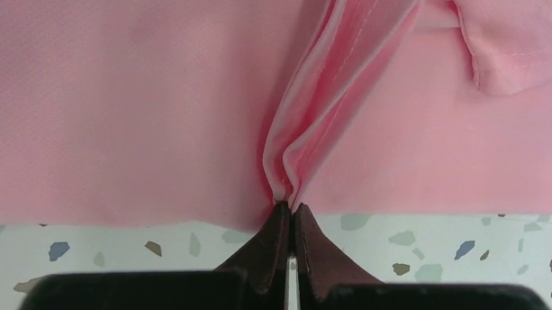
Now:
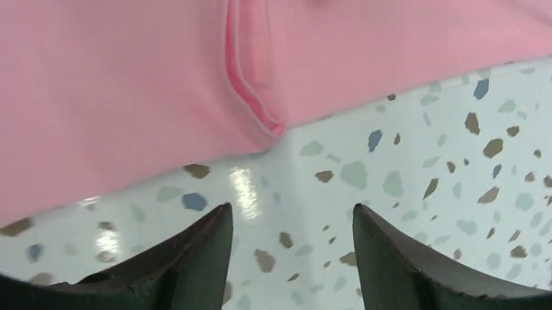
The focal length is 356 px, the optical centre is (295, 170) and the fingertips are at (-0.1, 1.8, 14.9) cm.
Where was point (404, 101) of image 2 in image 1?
[510, 221]
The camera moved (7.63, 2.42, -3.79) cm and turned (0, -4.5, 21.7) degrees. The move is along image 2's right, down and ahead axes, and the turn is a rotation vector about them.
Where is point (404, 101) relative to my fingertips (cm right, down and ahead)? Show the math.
Same point in image 1: (510, 221)
Lens distortion: small
Without the rotation = (510, 221) rotated by (0, 4.5, -21.7) degrees = (554, 131)
Disparity in x = 554 − 404 = 150 px
Pixels from centre = 554 − 295 = 259 px
Depth = (focal length × move right − pixels from centre × move ahead) / disparity = (356 × 7.63 − 259 × (-3.79)) / 150 = (2716.28 − (-981.61)) / 150 = 3697.89 / 150 = 24.7 cm
Right of the camera = (x − centre x) × depth / focal length = (404 − 295) × 24.7 / 356 = 7.6 cm
Down from the camera = (y − centre y) × depth / focal length = (101 − 170) × 24.7 / 356 = -4.8 cm
From the fingertips = (right, down, depth) − fingertips = (7.6, -4.8, 24.7) − (-0.1, 1.8, 14.9) = (7.7, -6.6, 9.8) cm
If I closed now, would that point be between the fingertips? no
